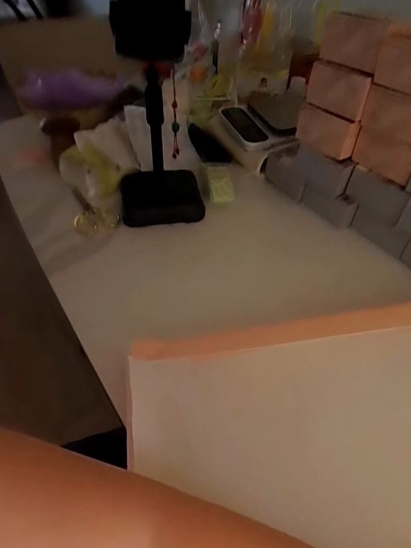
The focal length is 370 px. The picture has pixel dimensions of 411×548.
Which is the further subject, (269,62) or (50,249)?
(269,62)

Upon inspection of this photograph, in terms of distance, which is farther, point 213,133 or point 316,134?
point 213,133

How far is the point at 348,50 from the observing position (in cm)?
42.0

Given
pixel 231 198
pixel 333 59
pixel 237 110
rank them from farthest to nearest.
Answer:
pixel 237 110
pixel 231 198
pixel 333 59

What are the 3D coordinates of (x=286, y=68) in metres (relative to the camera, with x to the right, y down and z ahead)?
(0.148, -0.372, 0.671)

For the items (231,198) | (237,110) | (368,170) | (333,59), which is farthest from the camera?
(237,110)

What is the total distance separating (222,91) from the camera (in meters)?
0.738

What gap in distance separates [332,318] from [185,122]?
16.96 inches

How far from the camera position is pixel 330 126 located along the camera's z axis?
479 millimetres

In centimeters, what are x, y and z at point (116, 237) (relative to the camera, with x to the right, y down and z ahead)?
(-12.8, -5.3, 53.0)

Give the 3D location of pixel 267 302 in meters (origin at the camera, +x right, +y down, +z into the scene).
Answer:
(0.085, 0.040, 0.505)

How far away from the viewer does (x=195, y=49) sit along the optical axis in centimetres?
112.1

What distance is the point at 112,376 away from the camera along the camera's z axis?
1.232 ft

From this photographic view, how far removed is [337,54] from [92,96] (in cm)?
50.6

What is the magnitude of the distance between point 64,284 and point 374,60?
452 millimetres

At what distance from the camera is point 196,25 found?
3.509 ft

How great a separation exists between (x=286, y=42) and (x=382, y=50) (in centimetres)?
31.8

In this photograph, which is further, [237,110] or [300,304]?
[237,110]

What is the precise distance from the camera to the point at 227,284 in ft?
1.685

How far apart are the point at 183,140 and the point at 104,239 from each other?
0.808ft

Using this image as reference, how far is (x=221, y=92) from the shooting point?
737 mm

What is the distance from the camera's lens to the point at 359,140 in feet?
1.537

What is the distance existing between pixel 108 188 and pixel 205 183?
0.163 metres
